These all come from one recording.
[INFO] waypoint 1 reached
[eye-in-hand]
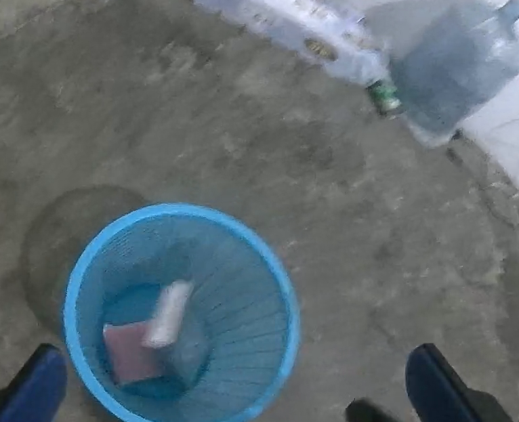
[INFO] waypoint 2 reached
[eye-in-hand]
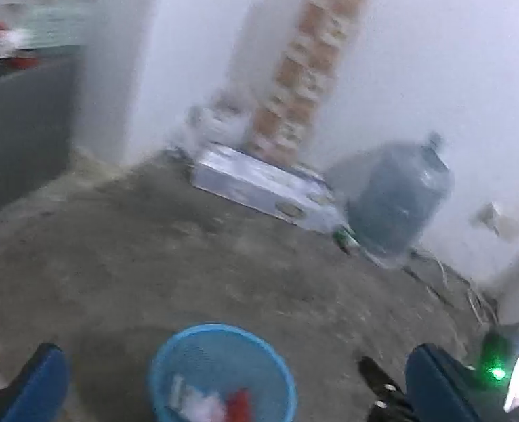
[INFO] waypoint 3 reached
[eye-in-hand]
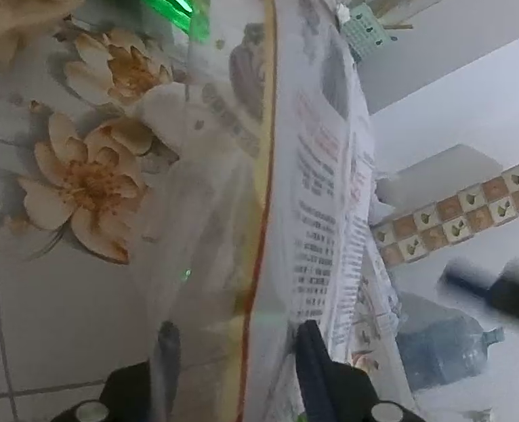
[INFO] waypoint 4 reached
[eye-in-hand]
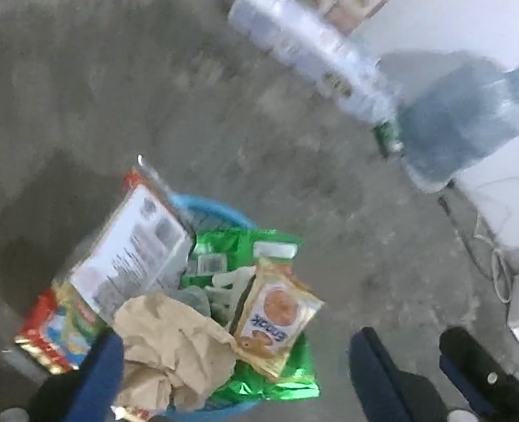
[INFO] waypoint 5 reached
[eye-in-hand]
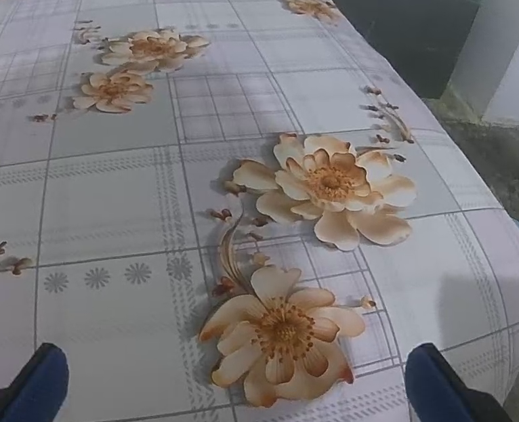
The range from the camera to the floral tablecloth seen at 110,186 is 26.8 centimetres.
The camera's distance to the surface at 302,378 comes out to 20.2 centimetres.
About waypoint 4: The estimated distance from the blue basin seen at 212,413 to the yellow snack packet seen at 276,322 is 12.0 centimetres.
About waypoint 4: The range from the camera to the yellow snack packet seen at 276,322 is 40.8 centimetres.
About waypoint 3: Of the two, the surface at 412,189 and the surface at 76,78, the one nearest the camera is the surface at 76,78.
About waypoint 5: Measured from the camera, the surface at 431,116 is 37.9 centimetres away.
